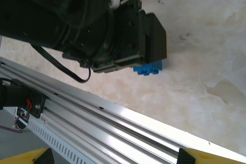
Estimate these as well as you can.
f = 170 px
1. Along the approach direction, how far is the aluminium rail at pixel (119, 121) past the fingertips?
19.7 cm
